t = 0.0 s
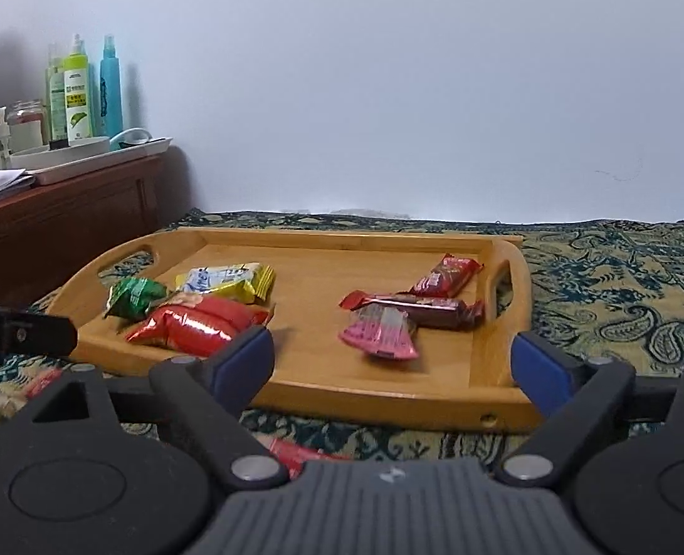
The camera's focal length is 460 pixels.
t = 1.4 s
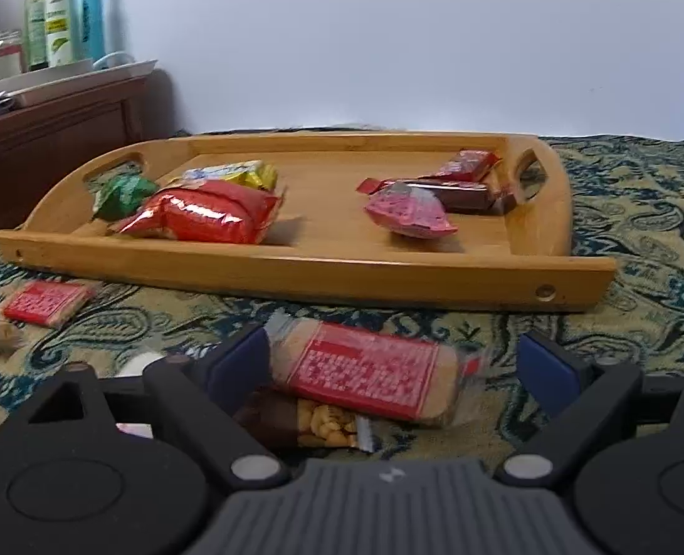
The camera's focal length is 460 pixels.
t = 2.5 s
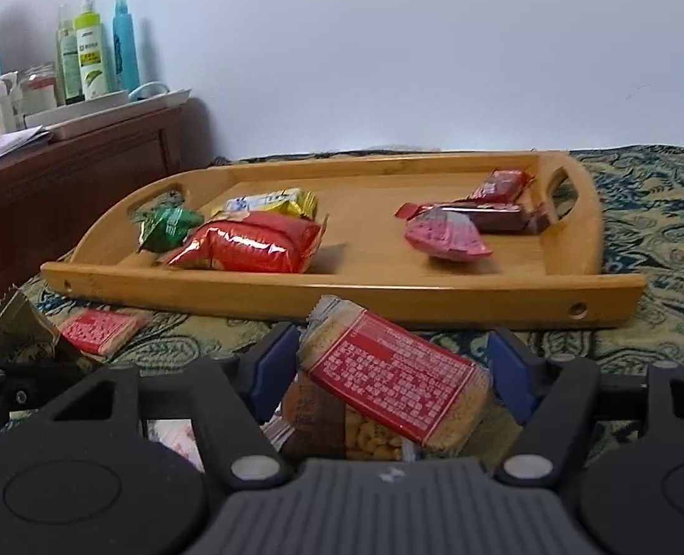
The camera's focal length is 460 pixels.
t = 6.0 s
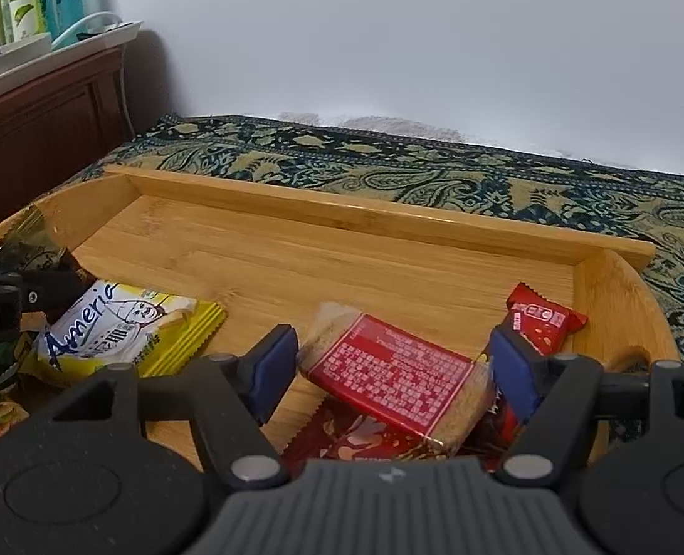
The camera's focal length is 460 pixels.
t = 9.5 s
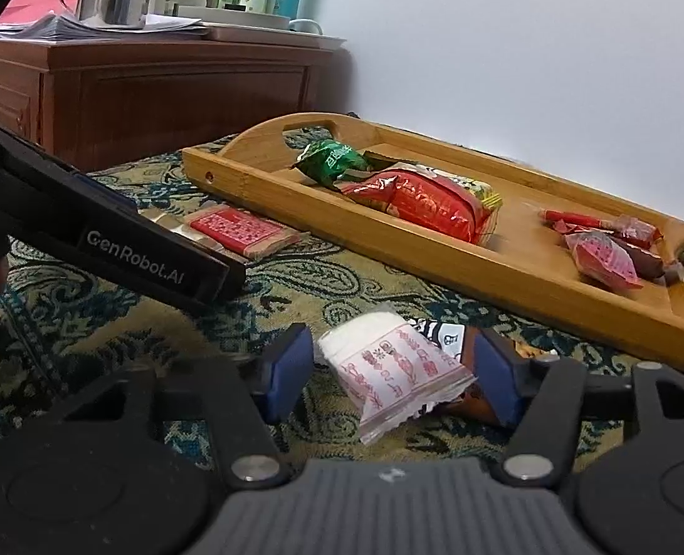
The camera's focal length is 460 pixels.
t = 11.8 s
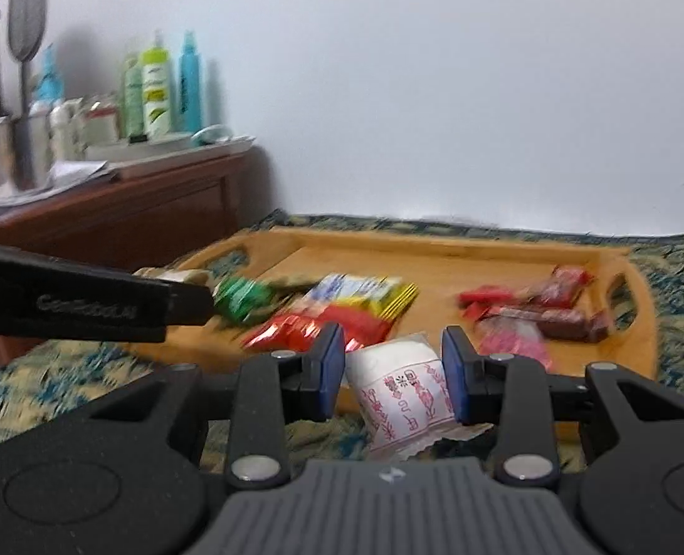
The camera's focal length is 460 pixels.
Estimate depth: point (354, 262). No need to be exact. About 45 cm
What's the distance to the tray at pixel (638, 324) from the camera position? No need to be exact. About 24 cm
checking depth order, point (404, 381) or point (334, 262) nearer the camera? Point (404, 381)
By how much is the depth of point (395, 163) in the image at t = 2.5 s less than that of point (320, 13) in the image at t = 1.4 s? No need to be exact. 16 cm
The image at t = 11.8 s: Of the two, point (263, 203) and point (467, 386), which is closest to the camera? Point (467, 386)
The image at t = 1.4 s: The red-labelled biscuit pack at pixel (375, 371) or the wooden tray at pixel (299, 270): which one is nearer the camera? The red-labelled biscuit pack
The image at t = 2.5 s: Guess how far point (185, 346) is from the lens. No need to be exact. About 23 cm
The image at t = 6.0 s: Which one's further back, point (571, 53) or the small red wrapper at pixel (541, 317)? Point (571, 53)
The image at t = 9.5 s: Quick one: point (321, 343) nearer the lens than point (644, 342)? Yes
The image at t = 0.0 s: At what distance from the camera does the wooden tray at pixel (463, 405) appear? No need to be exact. About 21 cm
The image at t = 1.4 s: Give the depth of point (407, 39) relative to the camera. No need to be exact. About 58 cm
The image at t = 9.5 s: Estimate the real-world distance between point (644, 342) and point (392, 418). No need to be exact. About 14 cm
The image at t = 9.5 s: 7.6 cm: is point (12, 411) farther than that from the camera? Yes
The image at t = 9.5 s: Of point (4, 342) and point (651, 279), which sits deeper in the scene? Point (651, 279)
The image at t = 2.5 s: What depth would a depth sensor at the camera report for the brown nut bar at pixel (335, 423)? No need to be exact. About 14 cm
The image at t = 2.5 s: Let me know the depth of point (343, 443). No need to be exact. About 13 cm
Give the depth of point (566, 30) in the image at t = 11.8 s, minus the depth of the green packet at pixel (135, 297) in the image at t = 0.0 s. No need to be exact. 19 cm
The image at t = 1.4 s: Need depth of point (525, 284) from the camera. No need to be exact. About 18 cm
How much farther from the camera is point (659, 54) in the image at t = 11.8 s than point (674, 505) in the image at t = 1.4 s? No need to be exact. 43 cm
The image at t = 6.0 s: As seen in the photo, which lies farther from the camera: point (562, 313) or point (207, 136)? Point (207, 136)
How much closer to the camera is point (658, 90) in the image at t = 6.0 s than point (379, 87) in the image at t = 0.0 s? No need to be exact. 29 cm
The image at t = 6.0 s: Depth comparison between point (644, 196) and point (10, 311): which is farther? Point (644, 196)
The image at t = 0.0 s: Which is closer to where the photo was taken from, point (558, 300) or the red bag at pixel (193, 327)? The red bag at pixel (193, 327)
